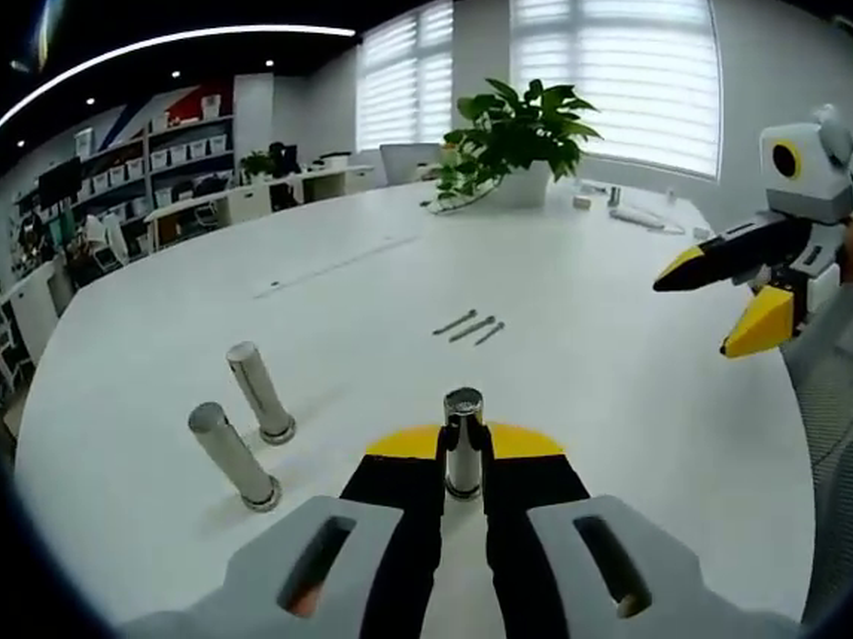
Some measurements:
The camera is 16 cm above the work surface.
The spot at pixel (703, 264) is 9 cm above the work surface.
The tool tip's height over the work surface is 5 cm.
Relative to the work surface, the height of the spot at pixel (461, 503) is 0 cm.
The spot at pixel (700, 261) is 10 cm above the work surface.
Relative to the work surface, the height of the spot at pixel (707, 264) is 10 cm.
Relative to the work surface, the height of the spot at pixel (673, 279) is 8 cm.
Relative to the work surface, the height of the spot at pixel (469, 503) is 0 cm.
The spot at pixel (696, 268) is 9 cm above the work surface.
